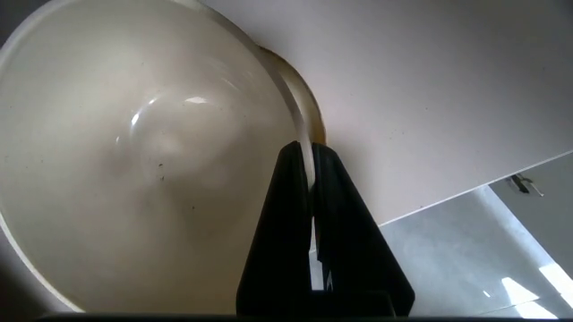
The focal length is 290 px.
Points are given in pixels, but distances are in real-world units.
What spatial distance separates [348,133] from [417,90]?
0.050 m

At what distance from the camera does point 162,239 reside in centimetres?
17.8

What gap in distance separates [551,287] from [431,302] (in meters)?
0.182

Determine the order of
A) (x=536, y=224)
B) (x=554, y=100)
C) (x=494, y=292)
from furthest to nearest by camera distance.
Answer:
(x=494, y=292) > (x=536, y=224) > (x=554, y=100)

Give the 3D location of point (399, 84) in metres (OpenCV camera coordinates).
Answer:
(0.074, -0.049, 0.189)

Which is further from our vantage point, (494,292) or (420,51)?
(494,292)

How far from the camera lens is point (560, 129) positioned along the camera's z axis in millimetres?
154

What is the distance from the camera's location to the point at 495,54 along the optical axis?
16.9cm

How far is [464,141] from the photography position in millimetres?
171

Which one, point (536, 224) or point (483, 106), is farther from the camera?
point (536, 224)

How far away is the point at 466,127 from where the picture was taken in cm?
17.2

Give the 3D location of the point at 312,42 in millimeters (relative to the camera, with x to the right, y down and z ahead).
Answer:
(20, -87, 217)

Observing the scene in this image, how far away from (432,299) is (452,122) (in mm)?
478

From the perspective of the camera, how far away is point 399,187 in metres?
0.182

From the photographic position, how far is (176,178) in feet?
0.608

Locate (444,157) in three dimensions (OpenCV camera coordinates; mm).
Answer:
(95, -1, 174)

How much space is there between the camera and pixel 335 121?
0.203 meters

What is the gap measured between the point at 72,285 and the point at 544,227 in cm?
44.6

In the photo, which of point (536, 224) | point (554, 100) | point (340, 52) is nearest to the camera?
point (554, 100)

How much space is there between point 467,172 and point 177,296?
180 mm

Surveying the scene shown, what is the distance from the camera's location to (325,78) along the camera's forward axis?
208mm

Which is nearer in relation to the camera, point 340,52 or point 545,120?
point 545,120

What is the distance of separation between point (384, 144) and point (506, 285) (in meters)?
0.490
